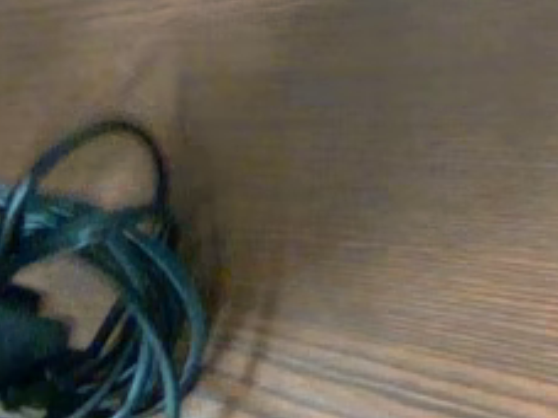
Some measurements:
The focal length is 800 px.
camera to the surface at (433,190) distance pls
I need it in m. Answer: 0.276 metres
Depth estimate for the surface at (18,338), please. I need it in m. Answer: 0.317 metres
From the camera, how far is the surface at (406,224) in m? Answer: 0.281 metres
